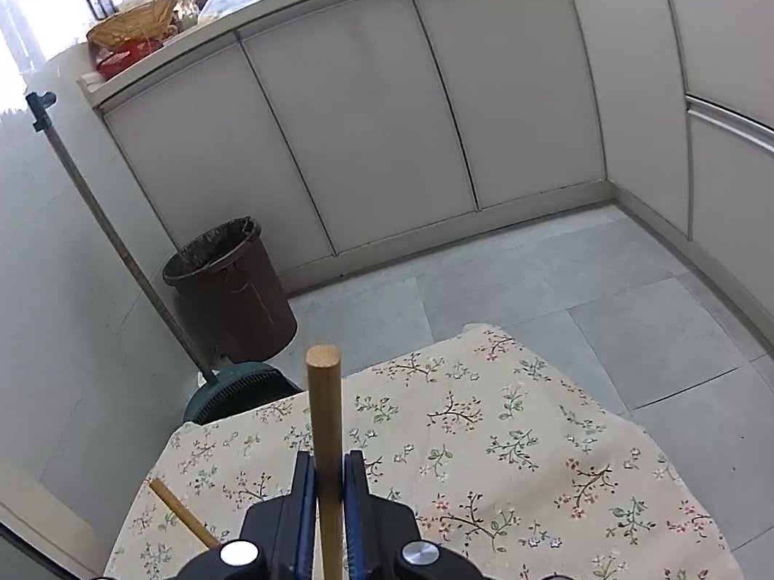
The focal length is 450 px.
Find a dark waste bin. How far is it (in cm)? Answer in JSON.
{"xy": [230, 290], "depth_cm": 96.8}
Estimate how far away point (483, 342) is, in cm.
48.7
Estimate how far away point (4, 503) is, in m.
0.384
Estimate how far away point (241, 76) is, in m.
0.885
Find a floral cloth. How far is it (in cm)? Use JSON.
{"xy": [510, 468], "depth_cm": 35.6}
